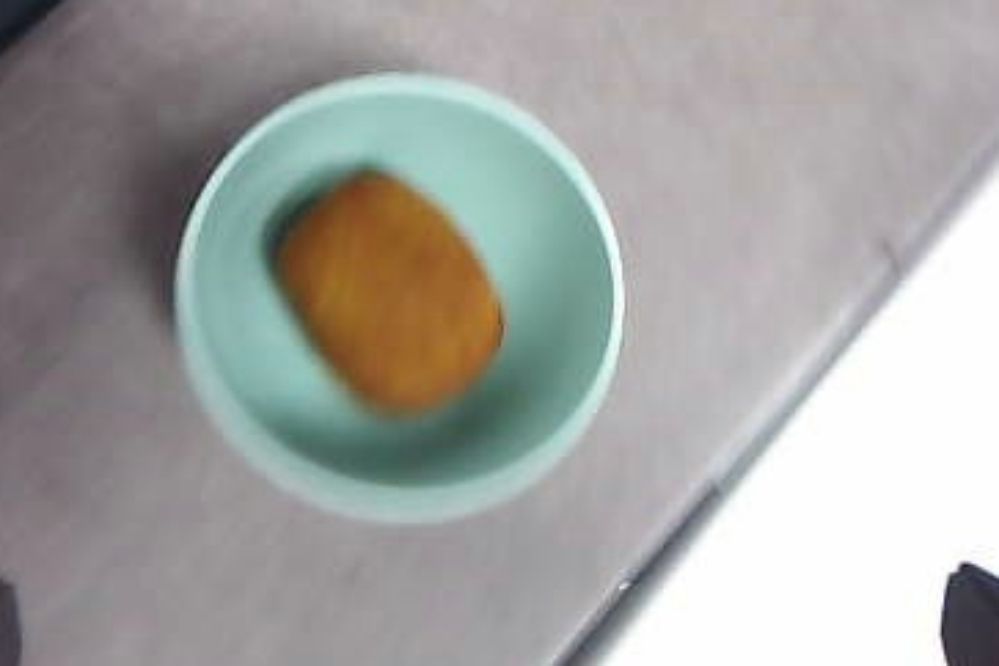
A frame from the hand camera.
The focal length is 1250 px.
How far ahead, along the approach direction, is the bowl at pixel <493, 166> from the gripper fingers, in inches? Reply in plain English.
Close to 10 inches.
